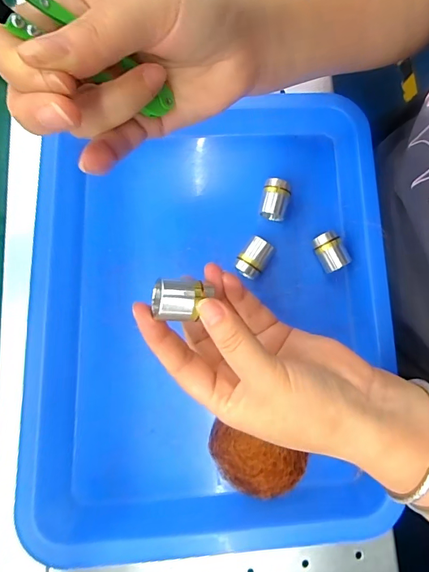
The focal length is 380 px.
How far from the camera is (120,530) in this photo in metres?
0.290

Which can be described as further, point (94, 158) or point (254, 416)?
point (254, 416)

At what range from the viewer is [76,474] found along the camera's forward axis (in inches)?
12.14

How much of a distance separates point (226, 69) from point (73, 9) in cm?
6.8

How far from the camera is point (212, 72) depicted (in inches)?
6.94

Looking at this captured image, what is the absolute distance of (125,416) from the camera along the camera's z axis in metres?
0.318

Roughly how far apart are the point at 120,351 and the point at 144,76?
220mm

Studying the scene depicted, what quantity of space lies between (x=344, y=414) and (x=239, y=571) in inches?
7.07

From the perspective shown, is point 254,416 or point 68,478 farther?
point 68,478

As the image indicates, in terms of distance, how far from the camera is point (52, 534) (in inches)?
11.32

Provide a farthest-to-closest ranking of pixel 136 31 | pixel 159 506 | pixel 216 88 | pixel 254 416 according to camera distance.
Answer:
1. pixel 159 506
2. pixel 254 416
3. pixel 216 88
4. pixel 136 31

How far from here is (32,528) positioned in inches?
11.34

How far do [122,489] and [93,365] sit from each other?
89 mm

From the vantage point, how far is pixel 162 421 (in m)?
0.316

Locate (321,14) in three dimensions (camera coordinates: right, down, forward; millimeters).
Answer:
(61, -156, 191)

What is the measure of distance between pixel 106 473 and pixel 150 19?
29.1 cm

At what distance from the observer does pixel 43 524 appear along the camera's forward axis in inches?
11.42

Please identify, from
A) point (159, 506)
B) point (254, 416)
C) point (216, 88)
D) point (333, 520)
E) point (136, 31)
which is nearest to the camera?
point (136, 31)

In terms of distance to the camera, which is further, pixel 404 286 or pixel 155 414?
pixel 155 414

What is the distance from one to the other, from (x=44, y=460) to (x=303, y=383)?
205 millimetres

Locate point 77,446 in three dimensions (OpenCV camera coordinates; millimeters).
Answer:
(-93, 111, 316)

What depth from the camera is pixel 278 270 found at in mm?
308

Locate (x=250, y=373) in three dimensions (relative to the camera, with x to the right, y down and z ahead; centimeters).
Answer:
(2.1, 4.2, 20.1)
